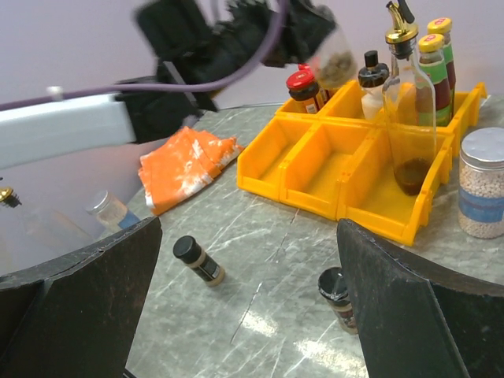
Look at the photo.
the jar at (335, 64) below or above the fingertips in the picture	Above.
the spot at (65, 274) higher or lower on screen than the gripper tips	Lower.
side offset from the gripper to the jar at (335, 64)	11 centimetres right.
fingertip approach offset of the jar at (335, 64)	35 centimetres.
